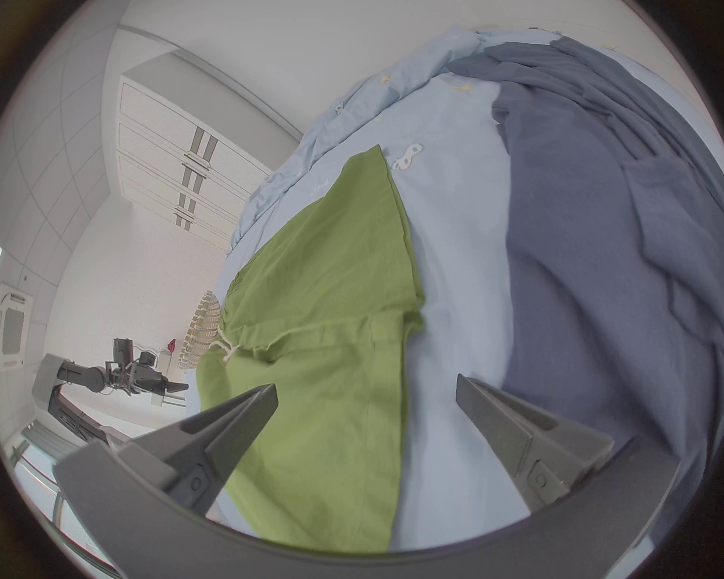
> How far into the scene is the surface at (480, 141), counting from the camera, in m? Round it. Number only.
0.15
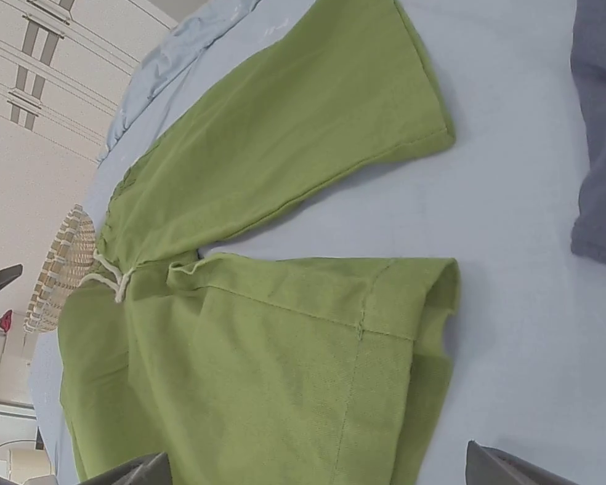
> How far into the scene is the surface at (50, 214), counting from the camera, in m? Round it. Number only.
2.24
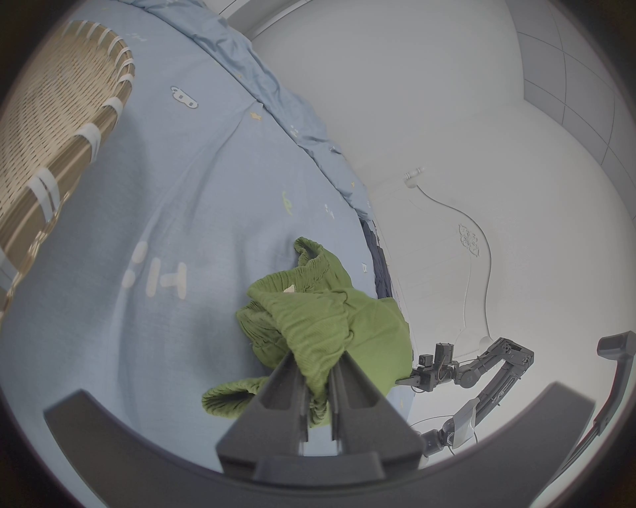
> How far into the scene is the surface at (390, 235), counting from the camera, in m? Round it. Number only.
1.15
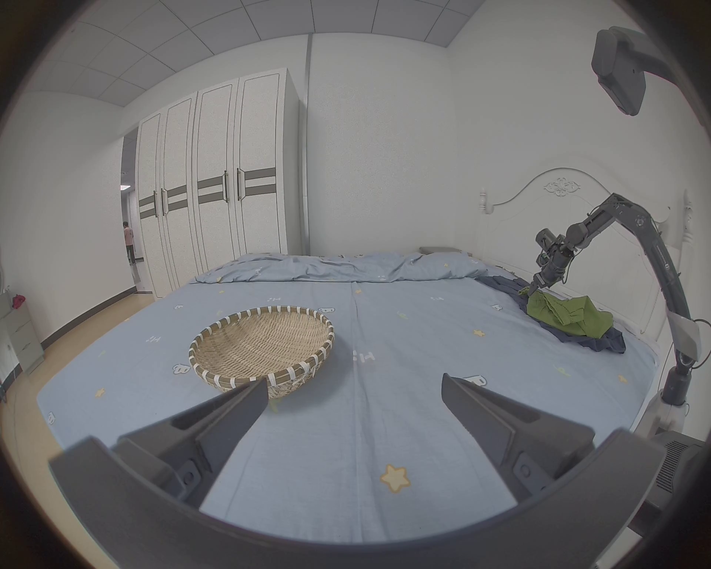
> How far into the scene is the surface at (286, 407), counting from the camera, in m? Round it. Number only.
0.27
